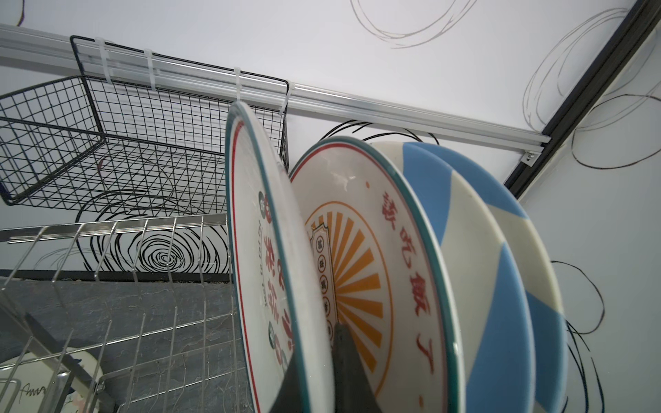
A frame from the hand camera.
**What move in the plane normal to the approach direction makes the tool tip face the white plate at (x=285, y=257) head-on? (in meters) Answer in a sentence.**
Centering the claw on the white plate at (x=285, y=257) means moving it 0.010 m to the left and 0.045 m up.

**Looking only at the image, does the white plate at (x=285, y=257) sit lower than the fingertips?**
No.

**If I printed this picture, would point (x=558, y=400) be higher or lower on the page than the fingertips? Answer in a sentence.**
Point (x=558, y=400) is lower in the picture.

